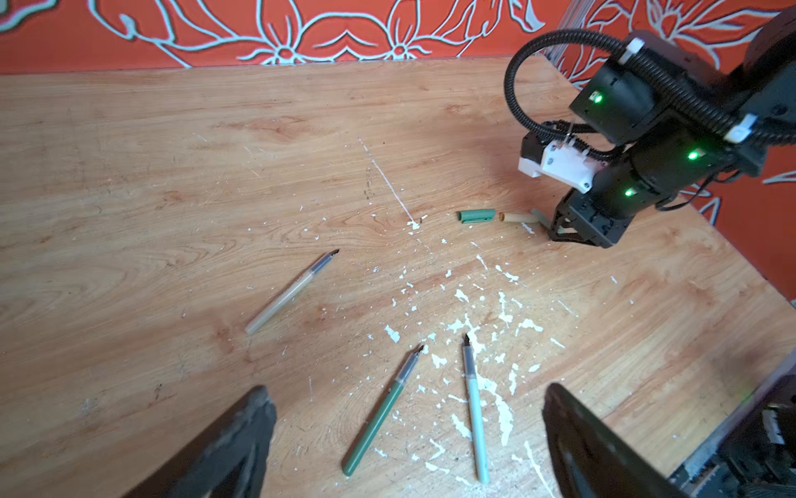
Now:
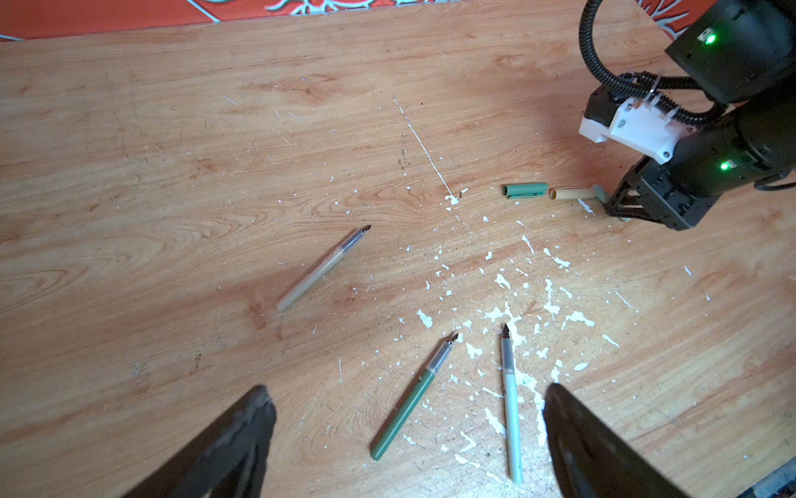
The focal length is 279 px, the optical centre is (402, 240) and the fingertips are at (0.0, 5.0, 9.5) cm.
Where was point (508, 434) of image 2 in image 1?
[473, 437]
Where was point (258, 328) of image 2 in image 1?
[225, 353]
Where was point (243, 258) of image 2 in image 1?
[210, 285]
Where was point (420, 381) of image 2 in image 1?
[389, 393]
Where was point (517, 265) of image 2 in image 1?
[473, 281]
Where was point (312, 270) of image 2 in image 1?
[282, 293]
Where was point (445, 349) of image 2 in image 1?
[412, 360]
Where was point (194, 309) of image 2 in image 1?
[155, 338]
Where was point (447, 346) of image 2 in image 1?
[414, 357]
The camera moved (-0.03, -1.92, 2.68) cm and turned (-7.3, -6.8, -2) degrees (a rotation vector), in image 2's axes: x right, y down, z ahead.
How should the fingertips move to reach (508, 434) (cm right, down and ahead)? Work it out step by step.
In image 1: (473, 437)
Lens distortion: small
Without the rotation = (473, 437) rotated by (7.3, 6.8, 2) degrees = (496, 396)
Shift in y = 396 − 434 = -38 px
Pixels from centre = 396 − 240 = 156 px
Depth = (focal length × move down − pixels from centre × move ahead) / shift = (279 × (-1.92) − 156 × 2.68) / (-38) = (-535.68 − 418.08) / (-38) = -953.76 / (-38) = 25.1 cm
Right of the camera ≈ 9.5 cm
Down from the camera ≈ 16.3 cm
From the fingertips = (right, down, depth) − fingertips = (9.5, 16.3, 25.1) − (0.0, 5.0, 9.5) = (9.5, 11.3, 15.6) cm
Would the fingertips close on that exact spot? no
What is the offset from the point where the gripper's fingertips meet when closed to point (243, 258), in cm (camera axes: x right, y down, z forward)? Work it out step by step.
In image 1: (210, 285)
Lens distortion: small, but non-square pixels can throw off triangulation
Depth ≈ 28.9 cm
Right of the camera ≈ -16.6 cm
Down from the camera ≈ 1.7 cm
From the fingertips = (right, down, depth) − fingertips = (-16.6, 1.7, 28.9) − (0.0, 5.0, 9.5) = (-16.6, -3.3, 19.4) cm
Would the fingertips close on that exact spot? no
